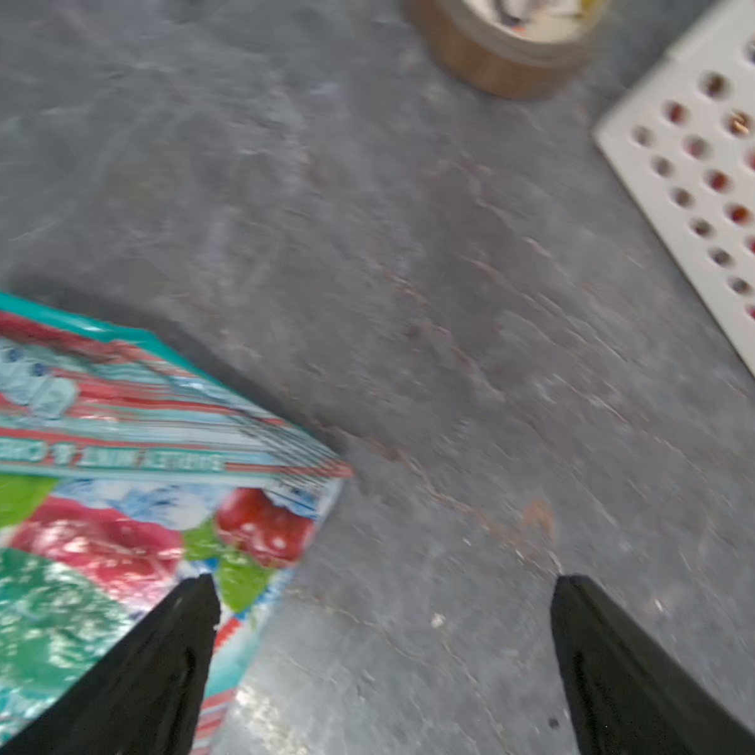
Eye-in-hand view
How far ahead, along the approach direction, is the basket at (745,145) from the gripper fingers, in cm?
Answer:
About 9.8 cm
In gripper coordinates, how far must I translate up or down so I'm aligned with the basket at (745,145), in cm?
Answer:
Up 8.6 cm
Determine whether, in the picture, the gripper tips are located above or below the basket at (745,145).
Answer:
Below
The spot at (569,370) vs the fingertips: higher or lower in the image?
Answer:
Higher
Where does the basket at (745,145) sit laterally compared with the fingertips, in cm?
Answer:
Right 12.7 cm
